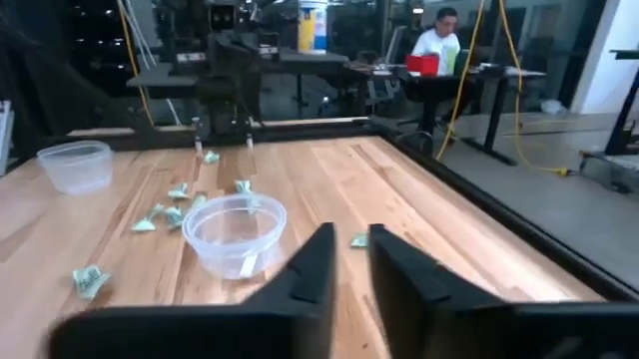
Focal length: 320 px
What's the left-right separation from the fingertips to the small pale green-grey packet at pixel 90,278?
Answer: 0.244 m left
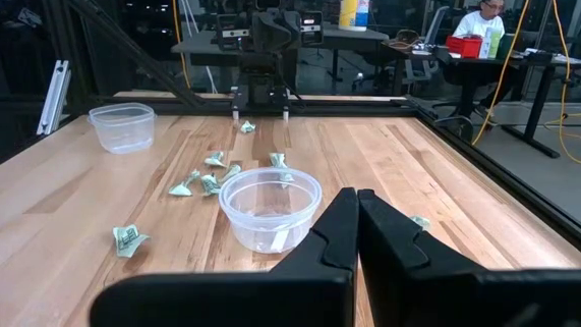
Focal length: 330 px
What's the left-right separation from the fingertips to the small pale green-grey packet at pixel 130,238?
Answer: 0.215 m left
